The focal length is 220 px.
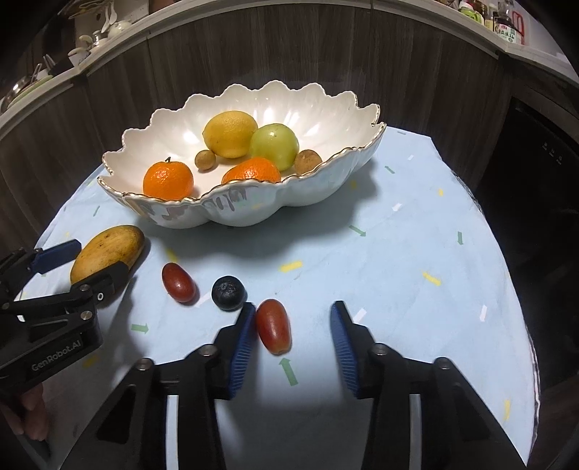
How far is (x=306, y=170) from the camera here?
188 millimetres

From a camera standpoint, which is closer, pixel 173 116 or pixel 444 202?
pixel 444 202

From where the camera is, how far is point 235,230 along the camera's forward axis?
17.0 centimetres

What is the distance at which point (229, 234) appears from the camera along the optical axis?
6.63 inches

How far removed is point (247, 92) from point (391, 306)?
334mm

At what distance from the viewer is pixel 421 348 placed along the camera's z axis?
0.345 ft

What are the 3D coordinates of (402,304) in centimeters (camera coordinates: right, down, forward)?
(6.9, 3.5, 12.5)

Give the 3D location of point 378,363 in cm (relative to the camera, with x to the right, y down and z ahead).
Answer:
(3.2, 4.2, 7.0)

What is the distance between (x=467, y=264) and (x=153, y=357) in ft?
0.766

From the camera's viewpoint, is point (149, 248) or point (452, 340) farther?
point (149, 248)

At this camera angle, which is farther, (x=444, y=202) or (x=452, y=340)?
(x=444, y=202)

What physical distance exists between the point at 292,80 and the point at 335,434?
0.615 metres

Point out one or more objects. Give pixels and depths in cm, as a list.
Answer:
- red oblong tomato (274, 325): 11.1 cm
- blueberry (228, 292): 12.6 cm

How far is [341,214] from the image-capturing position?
0.178 m

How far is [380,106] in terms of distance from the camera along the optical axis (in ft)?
1.461

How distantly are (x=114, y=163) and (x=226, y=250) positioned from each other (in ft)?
0.505

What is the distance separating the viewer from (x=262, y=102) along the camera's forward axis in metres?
0.276

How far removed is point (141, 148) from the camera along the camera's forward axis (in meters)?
0.203
